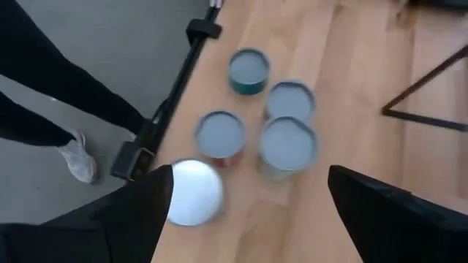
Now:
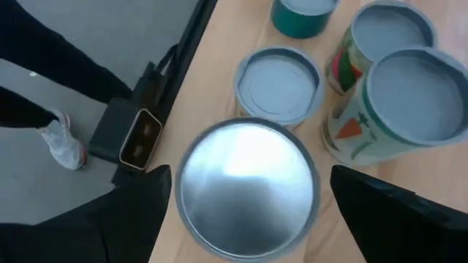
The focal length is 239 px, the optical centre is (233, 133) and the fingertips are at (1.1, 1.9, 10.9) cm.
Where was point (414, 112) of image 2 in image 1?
[287, 152]
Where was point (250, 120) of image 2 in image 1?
[194, 160]
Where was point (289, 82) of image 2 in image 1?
[227, 131]
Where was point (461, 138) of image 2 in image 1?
[308, 165]
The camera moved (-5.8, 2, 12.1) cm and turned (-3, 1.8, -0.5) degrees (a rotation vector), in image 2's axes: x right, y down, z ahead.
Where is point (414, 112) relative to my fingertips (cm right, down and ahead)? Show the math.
In image 1: (287, 152)
Lens distortion: small
Corrected for the turn = (287, 152) rotated by (3, -1.8, 0.5) degrees = (279, 140)
Parallax in x = 279 - 414 = -135 px
Pixels from centre = 279 - 233 = 46 px
Depth = (focal length * move right - pixels from centre * move ahead) / parallax = (239 * (-5.8) - 46 * 12.1) / (-135) = (-1386.2 - 556.6) / (-135) = -1942.8 / (-135) = 14.4 cm
Right of the camera ~ 11.1 cm
Down from the camera ~ -1.2 cm
Offset = (right, down, depth) - fingertips = (11.1, -1.2, 14.4) - (1.1, 1.9, 10.9) = (10.0, -3.1, 3.5) cm
Is that point where the fingertips would close? no
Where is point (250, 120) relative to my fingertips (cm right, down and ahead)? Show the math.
In image 1: (194, 160)
Lens distortion: small
Corrected for the turn = (194, 160) rotated by (3, -1.8, 0.5) degrees = (186, 147)
Parallax in x = 186 - 250 = -64 px
Pixels from centre = 186 - 233 = -47 px
Depth = (focal length * move right - pixels from centre * move ahead) / parallax = (239 * (-5.8) - (-47) * 12.1) / (-64) = (-1386.2 - (-568.7)) / (-64) = -817.5 / (-64) = 12.8 cm
Right of the camera = (x - centre x) * depth / focal length = (250 - 233) * 12.8 / 239 = 0.9 cm
Down from the camera = (y - centre y) * depth / focal length = (120 - 133) * 12.8 / 239 = -0.7 cm
Offset = (right, down, depth) - fingertips = (0.9, -0.7, 12.8) - (1.1, 1.9, 10.9) = (-0.2, -2.6, 1.9) cm
Is that point where the fingertips would close? no
